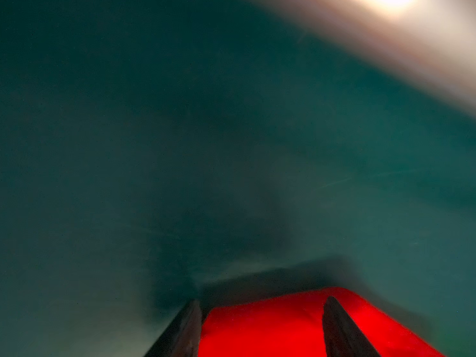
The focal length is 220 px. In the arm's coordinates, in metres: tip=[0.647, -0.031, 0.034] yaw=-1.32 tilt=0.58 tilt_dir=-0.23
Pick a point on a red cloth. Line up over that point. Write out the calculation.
Red cloth: at (229, 337)
Going straight down, the gripper lands at: (249, 282)
Gap right in the image ≈ -0.011 m
Gap up in the image ≈ -0.019 m
Image right, in the arm's axes = (cos(yaw), sin(yaw)) = (cos(-1.32), sin(-1.32)) = (0.248, -0.969)
Image up, in the arm's axes = (-sin(yaw), cos(yaw)) = (0.969, 0.248)
Move = gap right × image right + gap up × image up = -0.011 × (0.248, -0.969) + (-0.019) × (0.969, 0.248) = (-0.021, 0.006) m
New position = tip + move = (0.647, -0.031) + (-0.021, 0.006) = (0.626, -0.025) m
Length of the move = √((-0.021)² + 0.006²) = 0.022 m
Lined up to begin with (within 0.02 m)? 0.022 ≥ 0.02, so no
